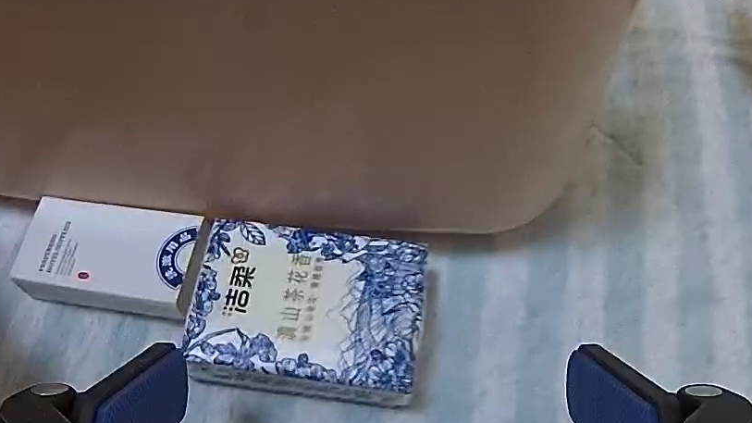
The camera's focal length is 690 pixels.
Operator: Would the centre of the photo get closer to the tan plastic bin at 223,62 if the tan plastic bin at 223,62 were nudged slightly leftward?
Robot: no
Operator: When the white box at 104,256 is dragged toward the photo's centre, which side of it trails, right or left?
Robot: left
